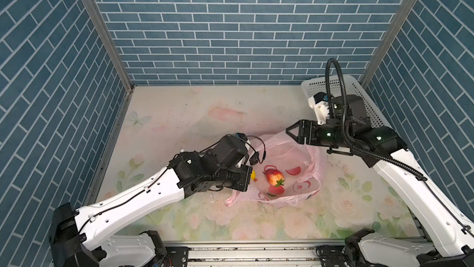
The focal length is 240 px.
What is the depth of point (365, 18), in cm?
100.1
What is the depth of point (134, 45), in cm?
109.5
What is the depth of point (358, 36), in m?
1.069
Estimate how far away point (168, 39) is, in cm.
107.3
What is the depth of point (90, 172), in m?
0.954
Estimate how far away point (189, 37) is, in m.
1.068
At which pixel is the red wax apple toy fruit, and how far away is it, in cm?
(275, 177), 88.2 cm
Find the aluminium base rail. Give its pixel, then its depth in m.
(256, 259), 0.765 m
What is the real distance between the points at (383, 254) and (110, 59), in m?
1.206
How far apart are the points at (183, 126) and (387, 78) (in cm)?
93.1
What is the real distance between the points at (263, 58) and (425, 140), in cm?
70.4
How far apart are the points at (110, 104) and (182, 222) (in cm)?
62.7
